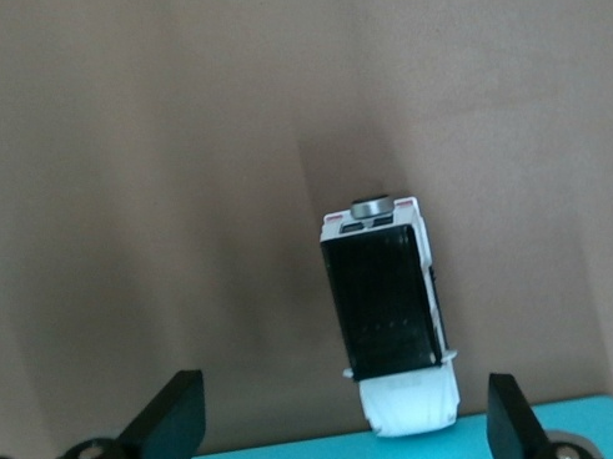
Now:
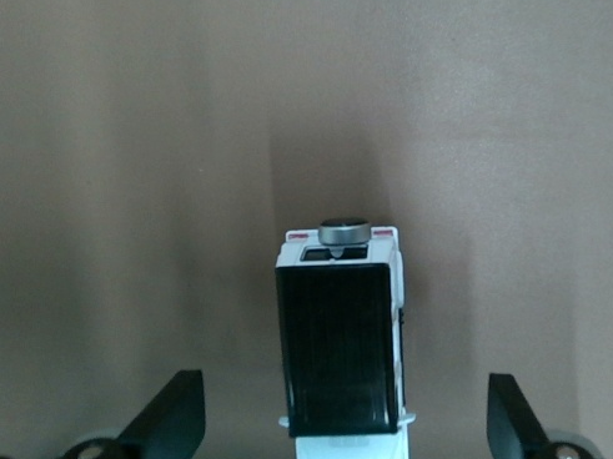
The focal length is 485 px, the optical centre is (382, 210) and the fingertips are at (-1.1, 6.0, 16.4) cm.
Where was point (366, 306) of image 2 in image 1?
[399, 262]
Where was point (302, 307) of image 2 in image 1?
[347, 271]
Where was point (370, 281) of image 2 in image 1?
[399, 241]
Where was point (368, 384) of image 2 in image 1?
[412, 328]
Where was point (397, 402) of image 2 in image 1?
[438, 340]
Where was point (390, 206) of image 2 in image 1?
[407, 181]
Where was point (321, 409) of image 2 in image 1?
[376, 355]
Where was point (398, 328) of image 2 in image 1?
[430, 279]
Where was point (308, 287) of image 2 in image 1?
[349, 254]
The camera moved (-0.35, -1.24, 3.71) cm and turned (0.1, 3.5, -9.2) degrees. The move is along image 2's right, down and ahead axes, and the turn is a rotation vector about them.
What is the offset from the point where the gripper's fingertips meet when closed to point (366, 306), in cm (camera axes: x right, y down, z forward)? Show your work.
Match in image 1: (399, 262)
Lens distortion: small
Without the rotation = (399, 262) rotated by (-0.1, -3.5, 9.2) degrees = (361, 263)
Shift in y = 263 - 306 = -43 px
Pixels from centre = 263 - 210 = 53 px
Depth = (focal length * move down - pixels from centre * move ahead) / shift = (485 * (-1.24) - 53 * 3.71) / (-43) = (-601.4 - 196.63) / (-43) = -798.03 / (-43) = 18.6 cm
Right of the camera = (x - centre x) * depth / focal length = (366 - 382) * 18.6 / 485 = -0.6 cm
Down from the camera = (y - centre y) * depth / focal length = (306 - 210) * 18.6 / 485 = 3.7 cm
From the fingertips = (right, down, depth) - fingertips = (-0.6, 3.7, 18.6) - (-1.1, 6.0, 16.4) = (0.5, -2.3, 2.2) cm
Is that point where the fingertips would close? no
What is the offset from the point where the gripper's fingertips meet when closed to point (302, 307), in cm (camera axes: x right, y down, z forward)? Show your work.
Match in image 1: (347, 271)
Lens distortion: small
Without the rotation = (347, 271) rotated by (-0.1, -3.5, 9.2) degrees = (308, 263)
Shift in y = 263 - 307 = -44 px
Pixels from centre = 263 - 210 = 53 px
Depth = (focal length * move down - pixels from centre * move ahead) / shift = (485 * (-1.24) - 53 * 3.71) / (-44) = (-601.4 - 196.63) / (-44) = -798.03 / (-44) = 18.1 cm
Right of the camera = (x - centre x) * depth / focal length = (302 - 382) * 18.1 / 485 = -3.0 cm
Down from the camera = (y - centre y) * depth / focal length = (307 - 210) * 18.1 / 485 = 3.6 cm
From the fingertips = (right, down, depth) - fingertips = (-3.0, 3.6, 18.1) - (-1.1, 6.0, 16.4) = (-1.9, -2.4, 1.7) cm
Is that point where the fingertips would close? no
